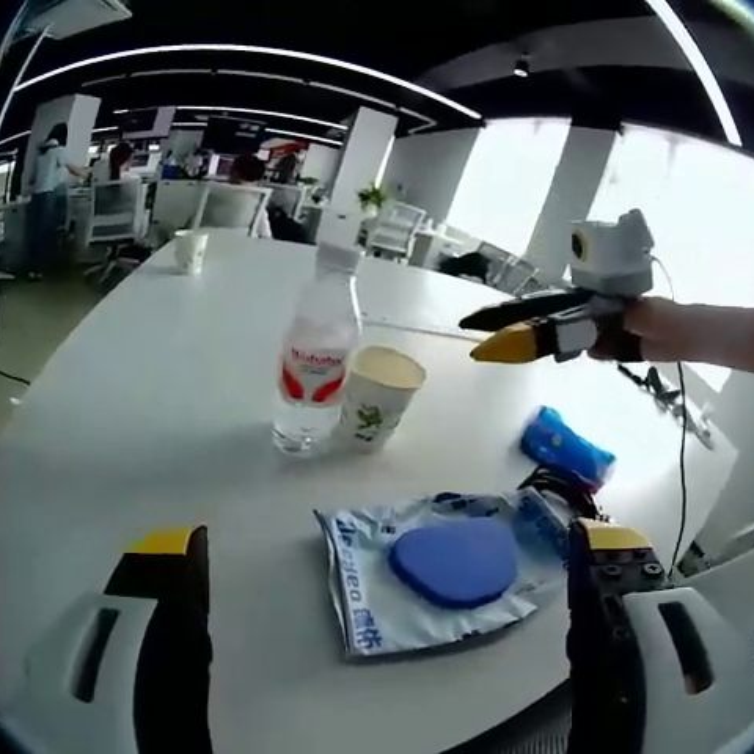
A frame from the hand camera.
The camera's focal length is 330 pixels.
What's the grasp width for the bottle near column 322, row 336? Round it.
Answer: 5 cm.
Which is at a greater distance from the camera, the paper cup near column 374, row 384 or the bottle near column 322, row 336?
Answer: The paper cup.
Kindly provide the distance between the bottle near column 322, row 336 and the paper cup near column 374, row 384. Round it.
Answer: 7 cm.
